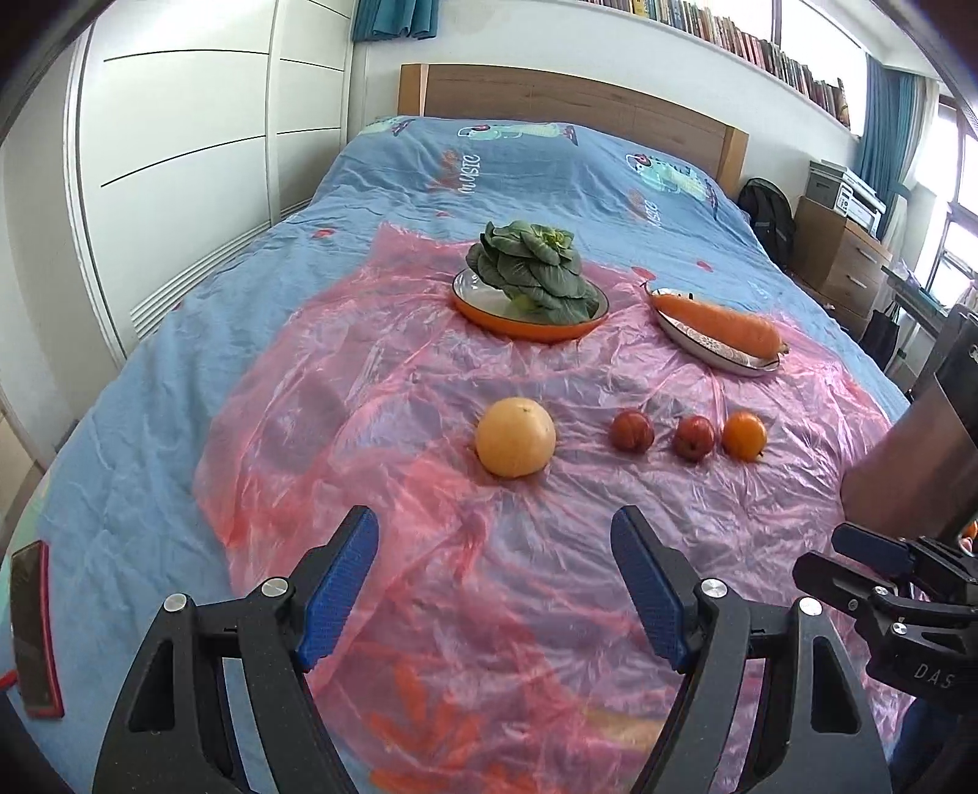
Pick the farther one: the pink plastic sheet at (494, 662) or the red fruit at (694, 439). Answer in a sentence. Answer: Of the pink plastic sheet and the red fruit at (694, 439), the one with the larger depth is the red fruit.
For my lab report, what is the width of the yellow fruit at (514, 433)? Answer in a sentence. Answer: A grasp on the yellow fruit at (514, 433) requires a jaw opening of about 0.050 m.
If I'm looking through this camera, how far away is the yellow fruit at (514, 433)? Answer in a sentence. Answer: Relative to the camera, the yellow fruit at (514, 433) sits at a depth of 0.224 m.
